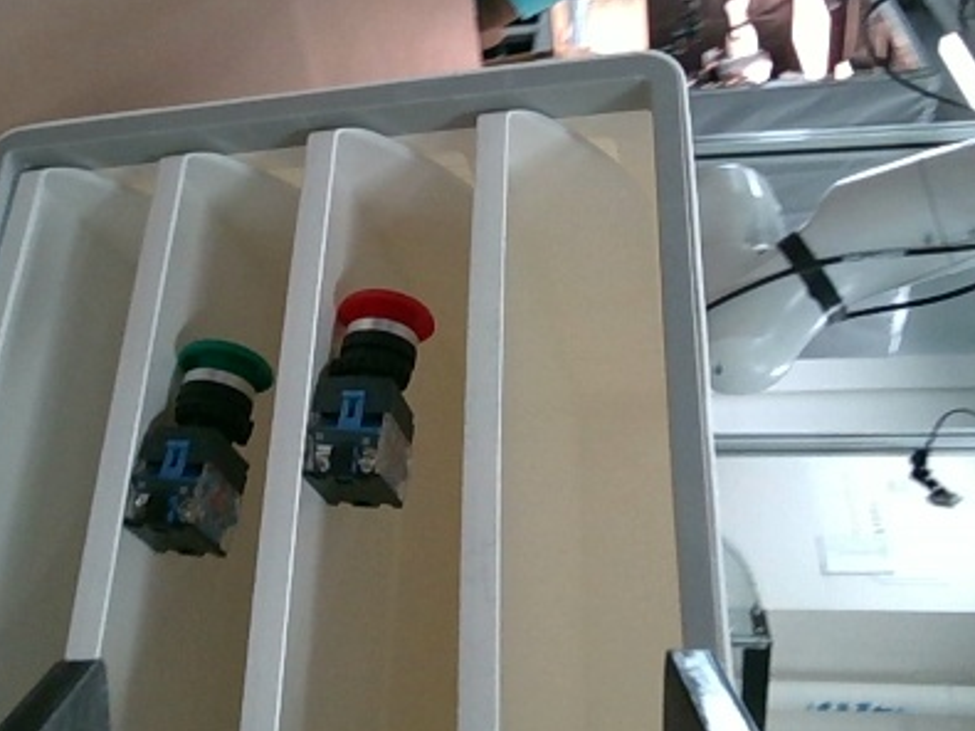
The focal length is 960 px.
How wide is the red button at pixel (361, 393), for grasping purposes (centimeters)? Number only.
Answer: 3.5
How long would the red button at pixel (361, 393) be if I held it up to a ruler (centimeters)? Number only.
Answer: 8.0
If I'm looking through this camera, how far away is the red button at pixel (361, 393) (centimeters)? Number only.
Answer: 33.8
How far is the green button at pixel (193, 450) from me, looking through this camera (centimeters)? Number only.
Answer: 34.3
